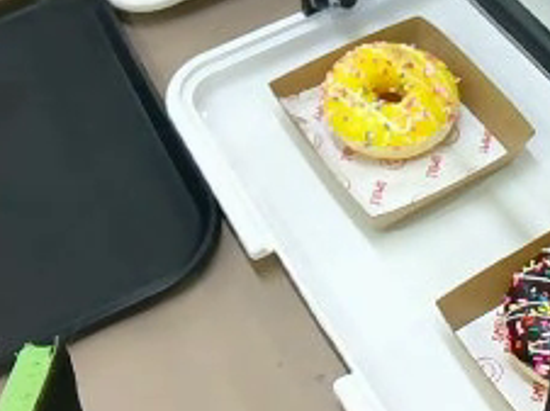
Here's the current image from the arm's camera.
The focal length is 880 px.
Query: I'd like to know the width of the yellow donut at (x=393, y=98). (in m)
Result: I'd estimate 0.090 m.
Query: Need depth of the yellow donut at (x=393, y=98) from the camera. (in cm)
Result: Approximately 60.4 cm.
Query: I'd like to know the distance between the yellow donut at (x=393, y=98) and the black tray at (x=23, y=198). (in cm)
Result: It's about 27.3 cm.
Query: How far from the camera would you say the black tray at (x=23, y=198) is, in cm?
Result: Around 59.1 cm.
